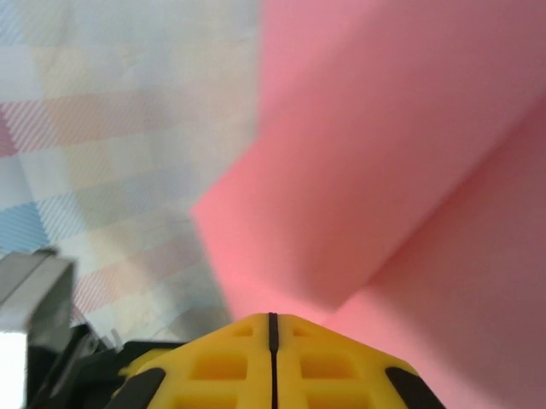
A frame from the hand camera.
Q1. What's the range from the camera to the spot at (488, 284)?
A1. Maybe 7.6 centimeters.

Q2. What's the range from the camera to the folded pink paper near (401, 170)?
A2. Maybe 8.2 centimeters.

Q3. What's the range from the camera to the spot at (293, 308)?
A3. Maybe 13.1 centimeters.

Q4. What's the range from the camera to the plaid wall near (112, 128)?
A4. Maybe 21.2 centimeters.

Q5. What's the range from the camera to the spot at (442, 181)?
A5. Maybe 7.6 centimeters.

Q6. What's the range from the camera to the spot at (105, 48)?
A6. Maybe 18.3 centimeters.

